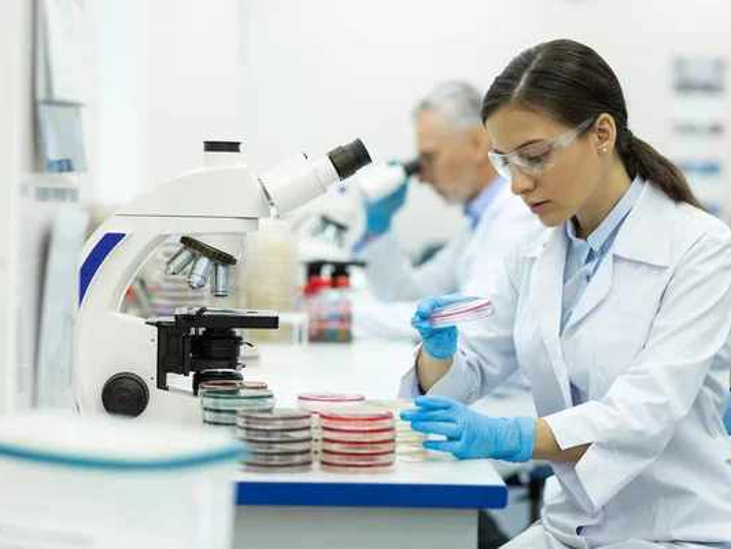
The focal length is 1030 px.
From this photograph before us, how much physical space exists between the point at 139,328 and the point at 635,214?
907mm

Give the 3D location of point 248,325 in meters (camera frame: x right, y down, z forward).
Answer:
(-0.19, 0.08, 1.68)

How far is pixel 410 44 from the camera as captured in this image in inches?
237

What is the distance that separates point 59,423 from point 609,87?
4.24 ft

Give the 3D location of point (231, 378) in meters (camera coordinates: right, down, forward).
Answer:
(-0.23, 0.18, 1.74)

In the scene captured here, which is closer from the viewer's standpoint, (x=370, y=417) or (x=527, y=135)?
(x=370, y=417)

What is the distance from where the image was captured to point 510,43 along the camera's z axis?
6.05 metres

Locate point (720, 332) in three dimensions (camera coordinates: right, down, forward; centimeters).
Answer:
(61, 10, 177)

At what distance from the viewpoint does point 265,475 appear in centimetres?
142

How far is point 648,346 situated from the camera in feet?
5.77

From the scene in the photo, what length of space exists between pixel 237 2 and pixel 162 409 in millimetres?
4106

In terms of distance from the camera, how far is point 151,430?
0.87m

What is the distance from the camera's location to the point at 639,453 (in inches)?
67.1

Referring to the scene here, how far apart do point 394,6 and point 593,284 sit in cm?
445

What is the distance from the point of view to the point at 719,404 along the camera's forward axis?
1.84m

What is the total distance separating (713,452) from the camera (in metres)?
1.80

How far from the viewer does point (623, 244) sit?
6.09 feet

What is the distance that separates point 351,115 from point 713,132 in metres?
2.18

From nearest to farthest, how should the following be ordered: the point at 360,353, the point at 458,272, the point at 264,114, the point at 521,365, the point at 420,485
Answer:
the point at 420,485 < the point at 521,365 < the point at 360,353 < the point at 458,272 < the point at 264,114

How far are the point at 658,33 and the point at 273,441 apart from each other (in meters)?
5.35

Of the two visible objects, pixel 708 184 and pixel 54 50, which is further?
pixel 708 184

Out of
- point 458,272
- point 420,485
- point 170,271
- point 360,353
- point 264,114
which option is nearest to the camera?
point 420,485

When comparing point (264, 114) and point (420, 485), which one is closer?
point (420, 485)
